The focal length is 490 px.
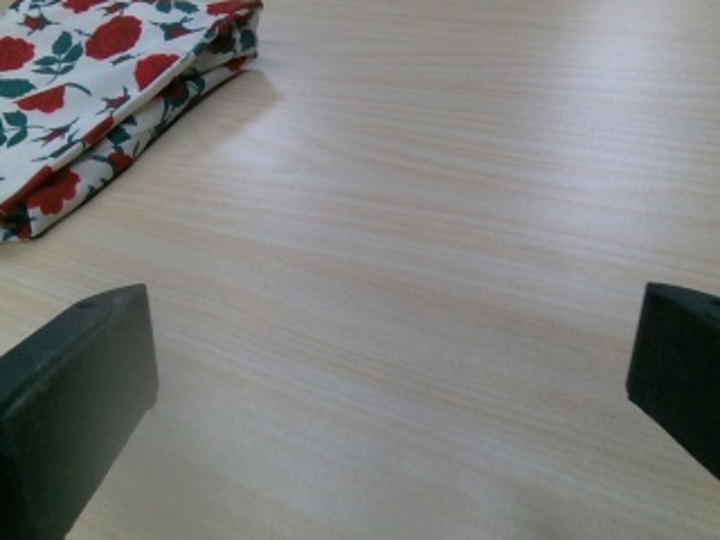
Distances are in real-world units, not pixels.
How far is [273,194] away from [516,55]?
0.176m

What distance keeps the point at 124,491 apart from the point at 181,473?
0.015 meters

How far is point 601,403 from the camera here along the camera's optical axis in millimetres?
138

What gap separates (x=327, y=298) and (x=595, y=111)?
170 millimetres

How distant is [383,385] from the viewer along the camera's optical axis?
0.144 meters

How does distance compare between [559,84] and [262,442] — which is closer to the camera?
[262,442]

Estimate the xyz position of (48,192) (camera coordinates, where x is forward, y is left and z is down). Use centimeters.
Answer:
(19.7, 12.9, -3.2)

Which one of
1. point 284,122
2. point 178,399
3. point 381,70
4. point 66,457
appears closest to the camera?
point 66,457

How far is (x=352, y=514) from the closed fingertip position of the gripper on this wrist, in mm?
55

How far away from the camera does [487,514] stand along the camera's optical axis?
120mm

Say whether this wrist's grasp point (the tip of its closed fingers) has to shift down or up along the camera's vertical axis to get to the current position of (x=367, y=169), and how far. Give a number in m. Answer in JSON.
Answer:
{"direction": "up", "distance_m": 0.050}

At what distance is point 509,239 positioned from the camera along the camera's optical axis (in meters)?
0.183

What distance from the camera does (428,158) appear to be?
8.68 inches

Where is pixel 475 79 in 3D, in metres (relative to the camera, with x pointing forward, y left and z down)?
(0.268, -0.063, -0.104)

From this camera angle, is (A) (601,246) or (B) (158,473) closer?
(B) (158,473)

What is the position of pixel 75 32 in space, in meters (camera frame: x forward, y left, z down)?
(0.274, 0.164, -0.137)

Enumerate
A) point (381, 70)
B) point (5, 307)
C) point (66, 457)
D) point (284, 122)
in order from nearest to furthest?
point (66, 457), point (5, 307), point (284, 122), point (381, 70)

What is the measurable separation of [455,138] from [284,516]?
0.177 meters

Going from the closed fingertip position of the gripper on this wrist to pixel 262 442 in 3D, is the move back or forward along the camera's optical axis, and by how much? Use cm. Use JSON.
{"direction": "forward", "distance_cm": 2.1}

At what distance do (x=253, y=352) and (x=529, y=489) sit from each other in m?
0.087

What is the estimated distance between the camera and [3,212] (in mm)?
184

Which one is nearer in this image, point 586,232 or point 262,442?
point 262,442

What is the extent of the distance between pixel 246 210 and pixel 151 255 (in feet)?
0.135

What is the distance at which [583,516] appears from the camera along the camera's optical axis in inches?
4.67

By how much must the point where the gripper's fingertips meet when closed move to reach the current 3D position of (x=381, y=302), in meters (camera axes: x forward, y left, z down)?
(0.053, -0.002, 0.005)

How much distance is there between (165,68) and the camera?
236 mm

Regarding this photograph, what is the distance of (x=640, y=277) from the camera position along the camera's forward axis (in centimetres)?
16.8
